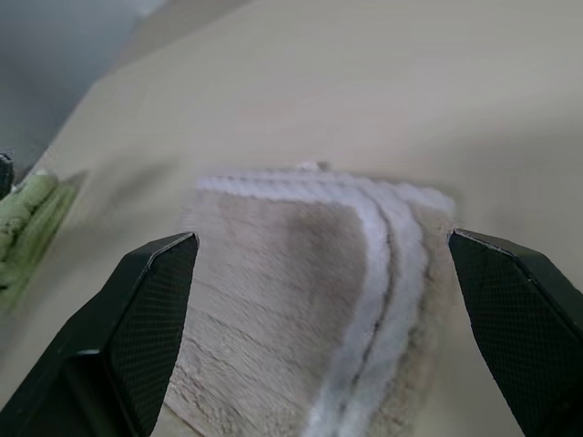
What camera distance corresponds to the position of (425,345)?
12.6 centimetres

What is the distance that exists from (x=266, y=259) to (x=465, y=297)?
10.9 centimetres

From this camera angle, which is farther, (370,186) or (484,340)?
(370,186)

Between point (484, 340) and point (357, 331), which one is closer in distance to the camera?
point (484, 340)

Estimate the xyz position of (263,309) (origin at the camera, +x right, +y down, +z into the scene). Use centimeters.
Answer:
(-1.2, 4.4, 17.0)

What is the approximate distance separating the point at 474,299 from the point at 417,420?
55 millimetres

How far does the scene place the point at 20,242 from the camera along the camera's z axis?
0.38m

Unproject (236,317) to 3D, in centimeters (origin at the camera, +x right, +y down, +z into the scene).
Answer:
(-2.6, 5.0, 17.9)

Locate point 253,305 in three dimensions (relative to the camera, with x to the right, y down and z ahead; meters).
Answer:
(-0.017, 0.043, 0.176)

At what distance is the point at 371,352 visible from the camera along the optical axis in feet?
0.44

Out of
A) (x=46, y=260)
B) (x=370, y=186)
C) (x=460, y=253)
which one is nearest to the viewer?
(x=460, y=253)

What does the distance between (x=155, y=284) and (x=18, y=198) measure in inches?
17.01

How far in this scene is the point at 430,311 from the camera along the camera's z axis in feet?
0.43

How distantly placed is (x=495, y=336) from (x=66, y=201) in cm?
47.2

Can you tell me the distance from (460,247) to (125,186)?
13.30 inches

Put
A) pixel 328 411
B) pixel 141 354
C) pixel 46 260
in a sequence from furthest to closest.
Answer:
pixel 46 260 → pixel 328 411 → pixel 141 354

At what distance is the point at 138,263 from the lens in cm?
7.2

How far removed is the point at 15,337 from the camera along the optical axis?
0.33 metres

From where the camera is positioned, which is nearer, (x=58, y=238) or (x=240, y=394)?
(x=240, y=394)

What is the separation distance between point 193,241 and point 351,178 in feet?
0.36

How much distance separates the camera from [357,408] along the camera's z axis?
0.424 ft

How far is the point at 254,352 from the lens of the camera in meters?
0.16

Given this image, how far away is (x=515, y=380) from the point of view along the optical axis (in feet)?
0.23
